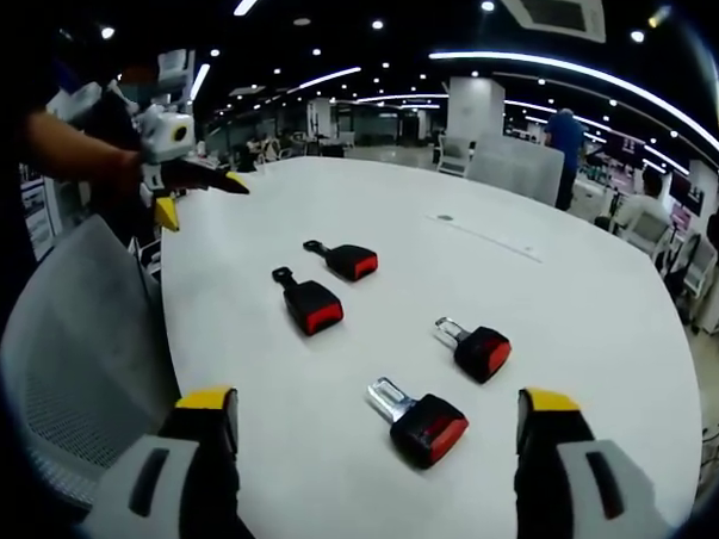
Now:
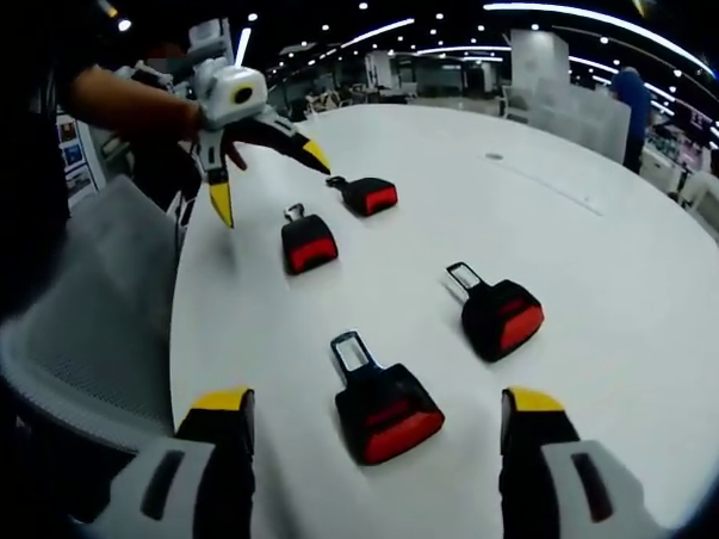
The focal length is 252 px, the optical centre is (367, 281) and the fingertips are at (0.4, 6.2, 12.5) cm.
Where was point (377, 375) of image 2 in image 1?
[416, 404]
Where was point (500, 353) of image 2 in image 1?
[487, 377]
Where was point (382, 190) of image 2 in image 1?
[366, 258]
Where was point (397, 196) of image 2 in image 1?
[377, 262]
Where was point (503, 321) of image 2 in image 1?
[488, 354]
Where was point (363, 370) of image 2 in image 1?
[402, 403]
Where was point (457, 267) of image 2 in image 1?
[442, 322]
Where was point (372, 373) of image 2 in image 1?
[411, 404]
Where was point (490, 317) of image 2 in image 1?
[478, 353]
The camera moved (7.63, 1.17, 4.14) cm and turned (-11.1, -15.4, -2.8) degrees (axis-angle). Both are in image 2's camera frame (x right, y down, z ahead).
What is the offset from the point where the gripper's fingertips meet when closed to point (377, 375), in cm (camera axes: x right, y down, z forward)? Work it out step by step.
In image 1: (416, 404)
Lens distortion: small
With the camera's turn undone = (416, 404) rotated by (11.1, 15.4, 2.8) degrees = (480, 360)
Disparity in x = 480 - 377 = 103 px
Pixels from centre = 480 - 367 = 113 px
Depth = (focal length * move right - pixels from centre * move ahead) / disparity = (252 * 7.63 - 113 * 4.14) / 103 = (1922.76 - 467.82) / 103 = 1454.94 / 103 = 14.1 cm
Right of the camera ~ 0.6 cm
Down from the camera ~ 5.5 cm
Offset = (right, down, depth) - fingertips = (0.6, 5.5, 14.1) - (0.4, 6.2, 12.5) = (0.2, -0.7, 1.6) cm
Would closing now pinch that exact spot? no
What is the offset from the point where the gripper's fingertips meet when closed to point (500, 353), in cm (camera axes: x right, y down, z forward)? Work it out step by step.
In image 1: (487, 377)
Lens distortion: too large to triangulate
Estimated depth ~ 13.9 cm
Right of the camera ~ 8.4 cm
Down from the camera ~ 4.5 cm
Offset = (right, down, depth) - fingertips = (8.4, 4.5, 13.9) - (0.4, 6.2, 12.5) = (8.0, -1.7, 1.4) cm
Would closing now pinch that exact spot? no
